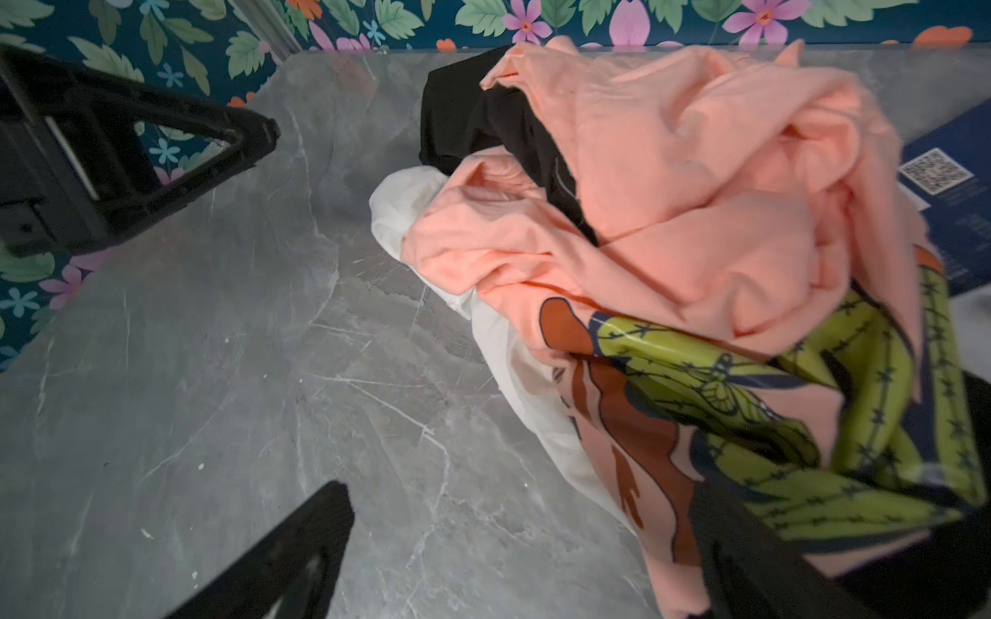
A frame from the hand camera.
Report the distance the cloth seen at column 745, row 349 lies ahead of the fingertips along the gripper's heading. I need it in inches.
Something like 1.6 in.

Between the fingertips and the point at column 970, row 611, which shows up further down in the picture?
In the picture, the point at column 970, row 611 appears further down.

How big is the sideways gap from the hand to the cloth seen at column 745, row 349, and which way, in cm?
I'd say 8.2 cm right.

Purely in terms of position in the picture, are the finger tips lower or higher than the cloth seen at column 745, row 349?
The finger tips are lower in the picture.

